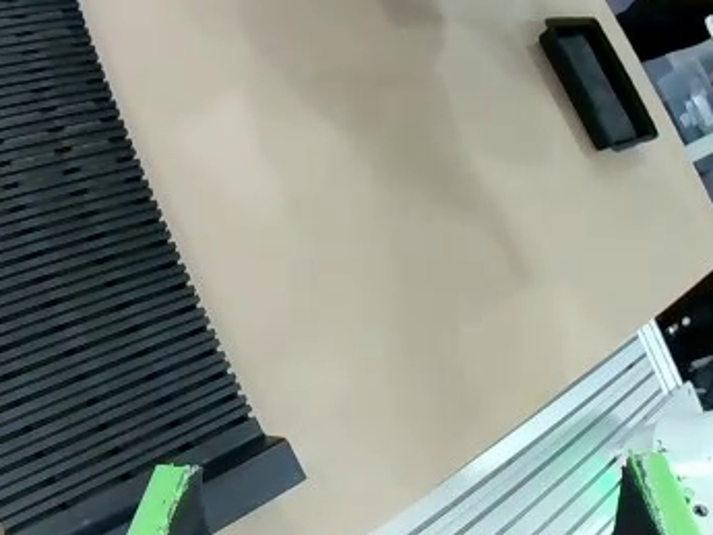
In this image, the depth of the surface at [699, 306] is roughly 217.1 cm.
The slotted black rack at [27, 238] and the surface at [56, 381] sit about 8.9 cm from each other.
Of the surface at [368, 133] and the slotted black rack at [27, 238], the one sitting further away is the surface at [368, 133].
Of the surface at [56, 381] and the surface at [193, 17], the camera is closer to the surface at [56, 381].
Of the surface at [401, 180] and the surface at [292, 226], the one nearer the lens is the surface at [292, 226].
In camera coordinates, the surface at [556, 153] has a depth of 83.1 cm.
